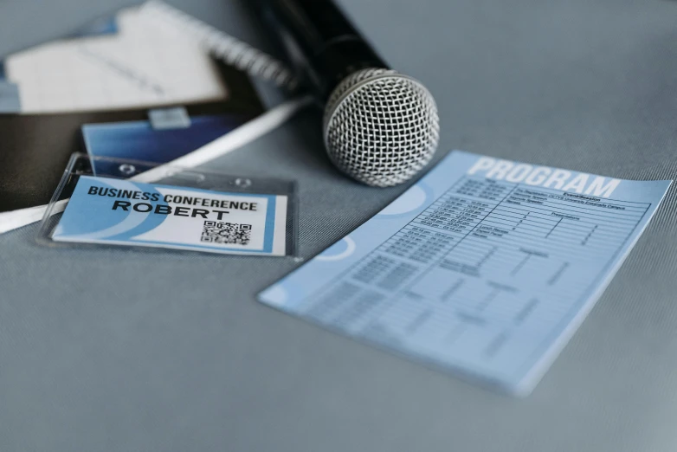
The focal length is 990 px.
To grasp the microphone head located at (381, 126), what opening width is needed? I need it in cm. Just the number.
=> 5.1
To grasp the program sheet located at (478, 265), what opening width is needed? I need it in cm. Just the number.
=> 9.6
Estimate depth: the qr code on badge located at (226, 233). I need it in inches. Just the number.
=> 16.2
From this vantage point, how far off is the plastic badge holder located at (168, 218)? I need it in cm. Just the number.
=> 41.5
